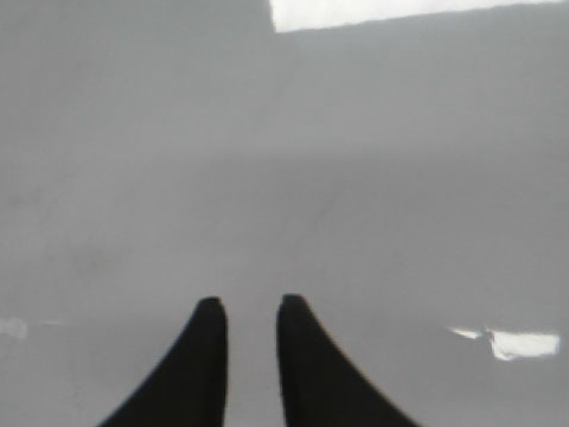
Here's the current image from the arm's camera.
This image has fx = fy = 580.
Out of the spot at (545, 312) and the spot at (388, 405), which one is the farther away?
The spot at (545, 312)
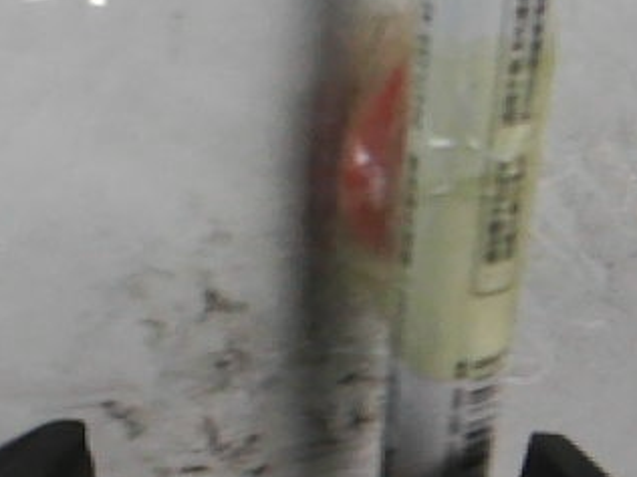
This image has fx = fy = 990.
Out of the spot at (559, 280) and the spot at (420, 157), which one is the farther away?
The spot at (559, 280)
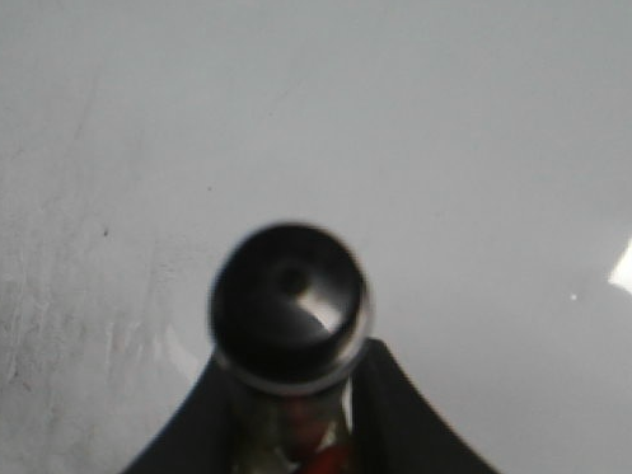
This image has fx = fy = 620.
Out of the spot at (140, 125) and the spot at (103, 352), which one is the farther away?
The spot at (140, 125)
